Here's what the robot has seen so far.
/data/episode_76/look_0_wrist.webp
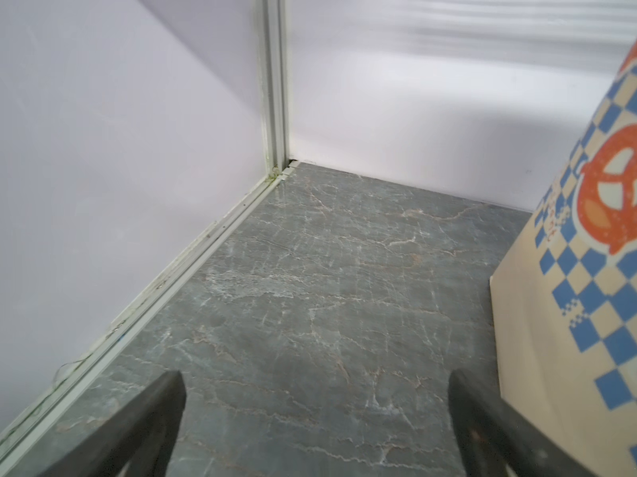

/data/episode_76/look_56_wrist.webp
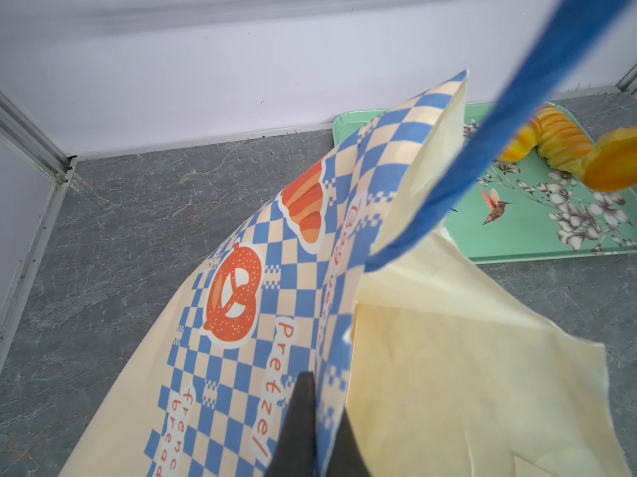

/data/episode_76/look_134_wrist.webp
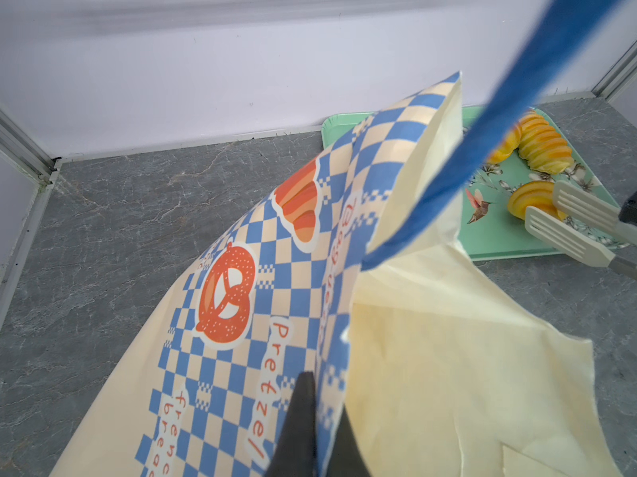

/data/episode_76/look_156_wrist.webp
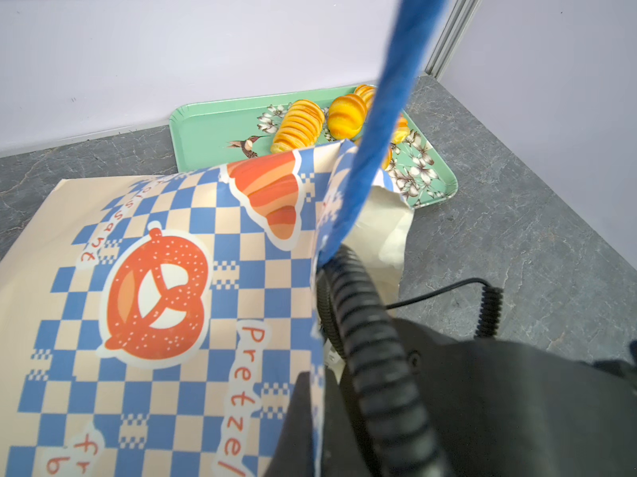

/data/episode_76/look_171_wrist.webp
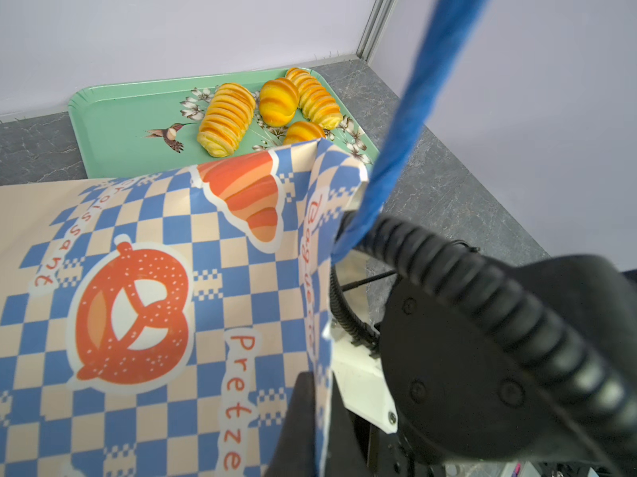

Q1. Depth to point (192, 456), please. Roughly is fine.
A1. 5 inches

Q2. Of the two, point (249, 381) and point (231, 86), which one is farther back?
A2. Point (231, 86)

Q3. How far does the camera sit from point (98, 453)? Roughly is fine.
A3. 5 inches

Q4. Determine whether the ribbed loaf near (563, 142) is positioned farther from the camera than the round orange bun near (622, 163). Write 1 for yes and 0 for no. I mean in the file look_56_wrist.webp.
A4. 1

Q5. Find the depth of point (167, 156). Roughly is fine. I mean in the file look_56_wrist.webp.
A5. 19 inches

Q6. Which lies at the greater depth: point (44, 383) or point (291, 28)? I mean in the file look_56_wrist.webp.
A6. Point (291, 28)

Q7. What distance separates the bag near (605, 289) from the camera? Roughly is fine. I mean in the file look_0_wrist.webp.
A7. 5 inches

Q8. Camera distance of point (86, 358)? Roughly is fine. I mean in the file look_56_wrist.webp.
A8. 13 inches

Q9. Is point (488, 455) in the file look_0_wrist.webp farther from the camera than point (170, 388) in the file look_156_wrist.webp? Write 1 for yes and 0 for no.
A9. 0

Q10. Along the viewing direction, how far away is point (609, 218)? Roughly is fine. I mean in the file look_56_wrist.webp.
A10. 17 inches

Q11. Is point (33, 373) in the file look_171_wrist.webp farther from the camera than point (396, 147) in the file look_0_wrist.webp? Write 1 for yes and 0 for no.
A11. 0

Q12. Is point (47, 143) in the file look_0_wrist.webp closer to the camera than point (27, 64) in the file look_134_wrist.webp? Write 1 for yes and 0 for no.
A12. 1

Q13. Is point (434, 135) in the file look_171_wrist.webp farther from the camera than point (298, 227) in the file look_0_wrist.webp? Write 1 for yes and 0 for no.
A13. 1

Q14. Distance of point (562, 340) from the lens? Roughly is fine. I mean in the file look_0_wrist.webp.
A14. 6 inches

